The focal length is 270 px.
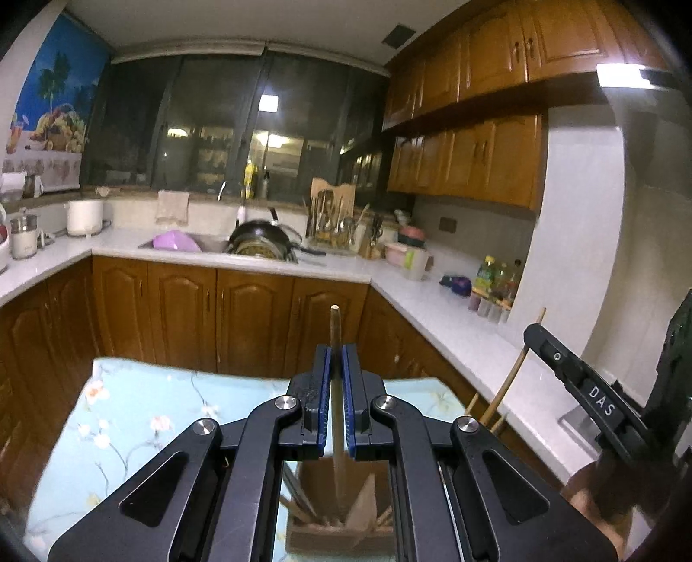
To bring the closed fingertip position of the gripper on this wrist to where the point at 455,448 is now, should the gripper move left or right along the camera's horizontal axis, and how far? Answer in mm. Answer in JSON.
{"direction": "right", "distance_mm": 36}

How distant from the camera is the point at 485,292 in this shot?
99.8 centimetres

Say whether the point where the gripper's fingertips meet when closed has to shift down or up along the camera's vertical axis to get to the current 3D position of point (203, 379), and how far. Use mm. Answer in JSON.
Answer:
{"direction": "down", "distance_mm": 153}

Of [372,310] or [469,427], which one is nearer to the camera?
[469,427]

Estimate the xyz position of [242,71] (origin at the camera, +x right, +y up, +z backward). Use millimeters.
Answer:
(-638, 1509, -1363)

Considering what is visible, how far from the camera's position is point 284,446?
0.219ft

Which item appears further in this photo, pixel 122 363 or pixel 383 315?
pixel 383 315

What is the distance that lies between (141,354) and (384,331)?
1251 millimetres

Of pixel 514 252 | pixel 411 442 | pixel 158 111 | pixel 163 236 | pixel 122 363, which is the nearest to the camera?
pixel 411 442

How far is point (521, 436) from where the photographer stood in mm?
379

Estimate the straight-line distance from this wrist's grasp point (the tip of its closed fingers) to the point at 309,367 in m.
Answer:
1.303

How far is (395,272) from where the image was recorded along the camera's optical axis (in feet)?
4.805

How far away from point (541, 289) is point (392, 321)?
22.89 inches

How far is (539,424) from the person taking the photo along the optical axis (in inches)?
14.73

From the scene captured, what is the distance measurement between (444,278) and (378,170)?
961 millimetres

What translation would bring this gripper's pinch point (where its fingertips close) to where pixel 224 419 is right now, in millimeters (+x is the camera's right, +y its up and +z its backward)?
(-182, -193, -253)

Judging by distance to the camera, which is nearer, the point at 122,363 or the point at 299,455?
the point at 299,455

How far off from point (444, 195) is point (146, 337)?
165.3 centimetres

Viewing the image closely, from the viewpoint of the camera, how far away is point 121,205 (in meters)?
1.315

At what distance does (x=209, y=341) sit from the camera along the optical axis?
1.189m

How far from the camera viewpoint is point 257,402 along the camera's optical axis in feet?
1.447

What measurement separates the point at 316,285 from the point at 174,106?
1.647 meters

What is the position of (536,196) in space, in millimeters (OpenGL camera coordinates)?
(682, 291, -664)

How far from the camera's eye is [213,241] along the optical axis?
144.4cm

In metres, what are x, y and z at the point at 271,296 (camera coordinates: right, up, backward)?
(-0.276, -0.057, -1.188)

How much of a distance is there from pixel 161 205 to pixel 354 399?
69.58 inches

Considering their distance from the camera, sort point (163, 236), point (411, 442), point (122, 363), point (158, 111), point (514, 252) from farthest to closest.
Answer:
point (158, 111)
point (163, 236)
point (514, 252)
point (122, 363)
point (411, 442)
